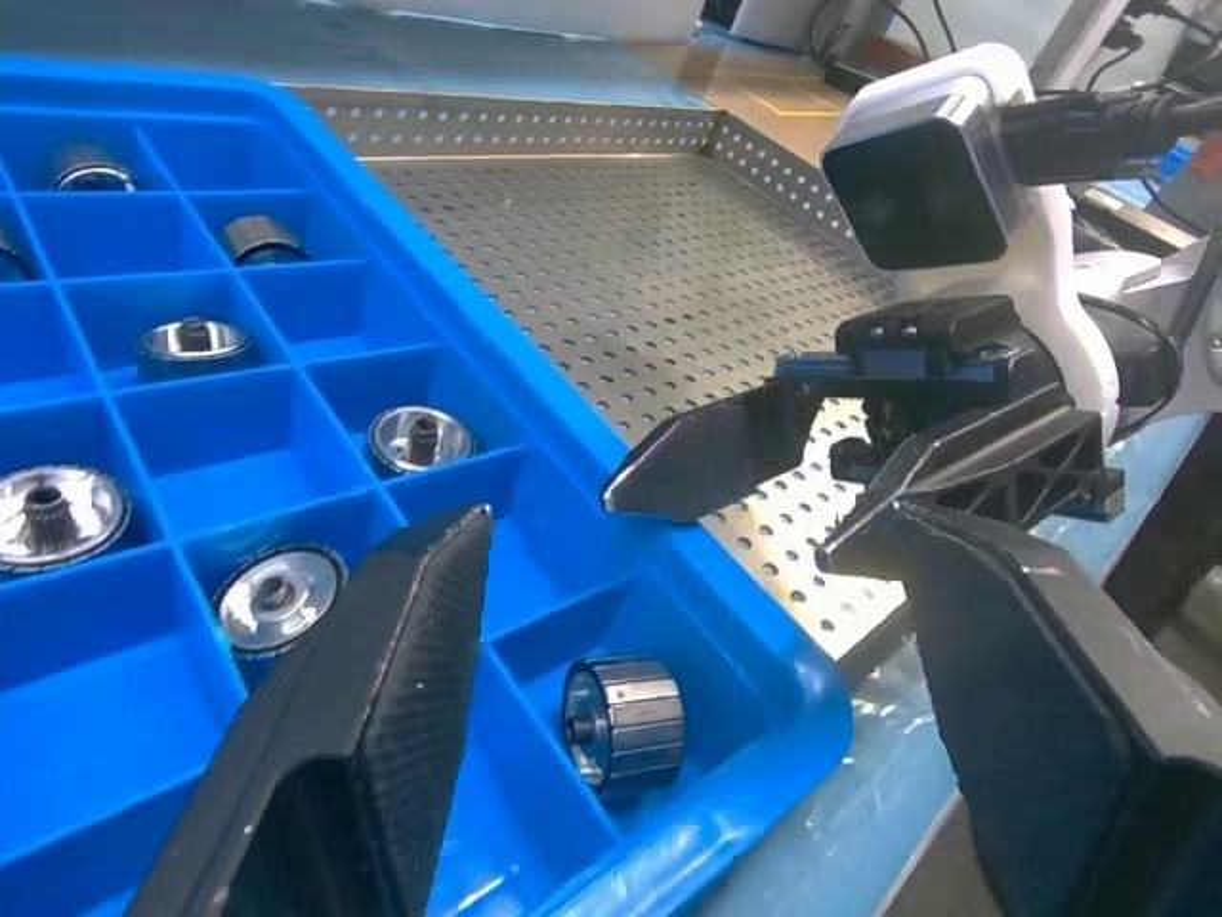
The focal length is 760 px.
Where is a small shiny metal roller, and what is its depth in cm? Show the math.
Pixel: (256, 239)
Edge pixels: (224, 239), (296, 239)
Size in the image = 296 − 224 = 72 px
True size ≈ 2.5 cm
Depth = focal length × true size / size in the image = 760 × 2.5 / 72 = 26.4 cm
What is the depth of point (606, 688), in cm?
17.7
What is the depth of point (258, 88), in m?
0.33
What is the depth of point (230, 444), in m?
0.23
